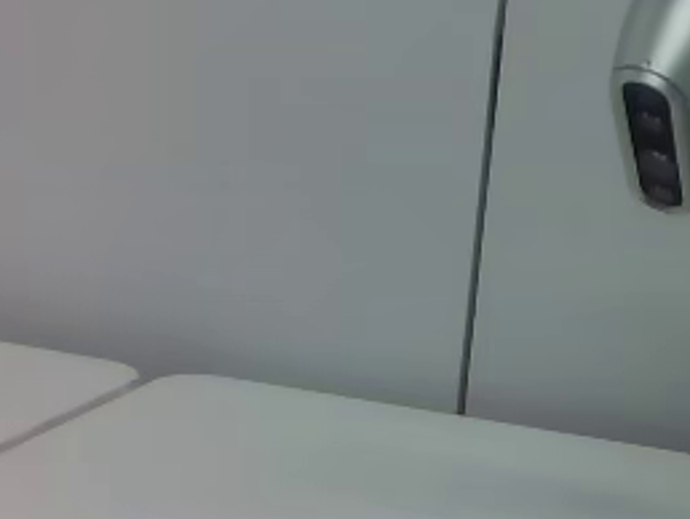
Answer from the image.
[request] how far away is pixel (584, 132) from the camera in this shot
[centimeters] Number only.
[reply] 85.2
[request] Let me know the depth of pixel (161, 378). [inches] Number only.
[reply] 37.2
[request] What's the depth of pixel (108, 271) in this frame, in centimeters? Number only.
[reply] 95.1
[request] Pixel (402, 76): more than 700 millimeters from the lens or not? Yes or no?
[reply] yes
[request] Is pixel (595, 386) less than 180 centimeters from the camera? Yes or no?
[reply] yes
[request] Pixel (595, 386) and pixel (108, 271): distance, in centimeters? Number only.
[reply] 28.7
